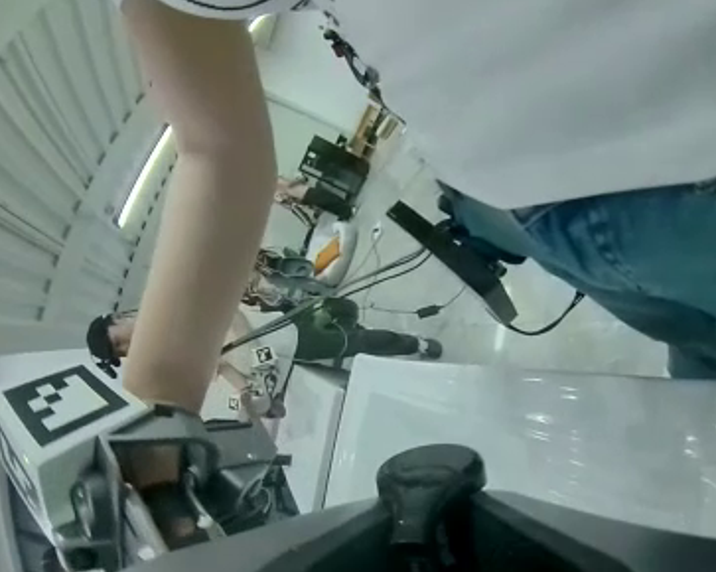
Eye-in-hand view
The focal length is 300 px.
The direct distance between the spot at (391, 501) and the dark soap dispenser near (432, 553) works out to 0.021m.
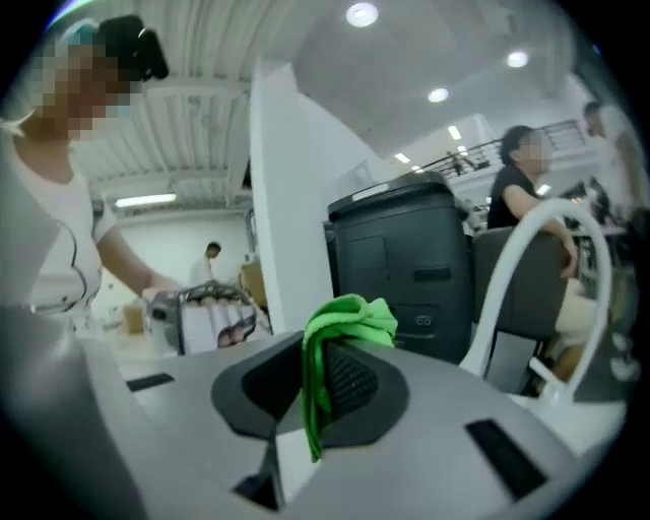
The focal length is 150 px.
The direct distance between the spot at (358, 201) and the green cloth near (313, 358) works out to 0.521m.
